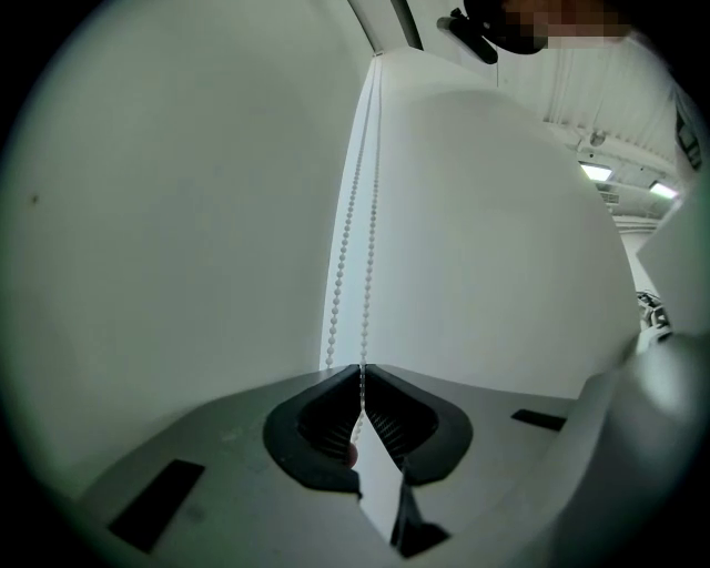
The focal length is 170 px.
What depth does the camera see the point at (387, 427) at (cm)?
The point at (387, 427) is at a depth of 7.5 centimetres.

